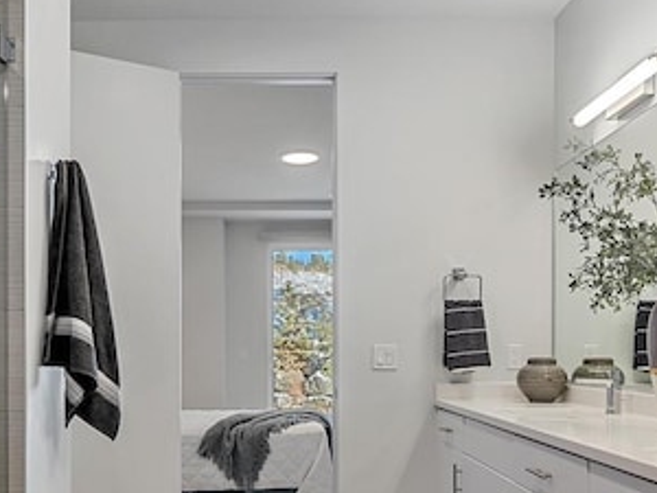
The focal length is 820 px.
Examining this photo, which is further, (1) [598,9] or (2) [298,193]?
(2) [298,193]

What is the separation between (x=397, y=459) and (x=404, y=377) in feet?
1.22

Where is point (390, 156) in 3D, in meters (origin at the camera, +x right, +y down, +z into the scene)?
(0.28, -0.40, 3.84)

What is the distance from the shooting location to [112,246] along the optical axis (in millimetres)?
3531

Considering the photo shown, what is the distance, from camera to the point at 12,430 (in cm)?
222

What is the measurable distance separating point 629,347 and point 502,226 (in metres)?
0.95

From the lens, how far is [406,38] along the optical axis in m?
3.91

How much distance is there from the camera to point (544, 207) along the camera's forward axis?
152 inches

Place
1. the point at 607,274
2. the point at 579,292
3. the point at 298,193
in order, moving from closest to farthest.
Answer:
the point at 607,274 < the point at 579,292 < the point at 298,193

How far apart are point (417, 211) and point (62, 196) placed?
1.77 metres

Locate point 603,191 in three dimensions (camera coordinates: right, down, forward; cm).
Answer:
(109, -21, 337)

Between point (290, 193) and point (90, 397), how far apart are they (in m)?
5.18

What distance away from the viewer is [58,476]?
2554 mm

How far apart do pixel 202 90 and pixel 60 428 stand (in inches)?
110

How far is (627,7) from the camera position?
3.18 metres

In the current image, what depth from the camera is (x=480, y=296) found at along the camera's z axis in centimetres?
377

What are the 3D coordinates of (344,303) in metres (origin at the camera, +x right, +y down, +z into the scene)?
(0.07, 0.26, 3.74)

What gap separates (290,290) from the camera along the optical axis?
8450mm

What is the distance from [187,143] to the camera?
19.5 ft

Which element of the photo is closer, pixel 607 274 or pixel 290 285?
pixel 607 274

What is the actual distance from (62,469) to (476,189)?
2219mm

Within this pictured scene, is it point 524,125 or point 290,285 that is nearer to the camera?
point 524,125

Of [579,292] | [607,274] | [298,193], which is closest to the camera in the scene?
[607,274]
